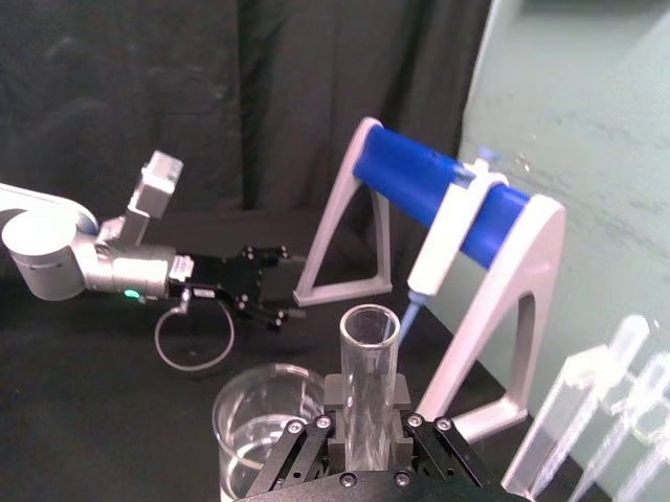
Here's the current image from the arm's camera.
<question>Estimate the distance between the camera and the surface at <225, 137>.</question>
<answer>That's 32.3 inches.</answer>
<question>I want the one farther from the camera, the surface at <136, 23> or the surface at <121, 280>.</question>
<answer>It would be the surface at <136, 23>.</answer>
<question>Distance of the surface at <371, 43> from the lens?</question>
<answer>Its depth is about 32.1 inches.</answer>
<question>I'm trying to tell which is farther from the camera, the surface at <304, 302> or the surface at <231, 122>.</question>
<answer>The surface at <231, 122> is farther.</answer>
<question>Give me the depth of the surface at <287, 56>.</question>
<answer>Somewhere near 31.2 inches.</answer>
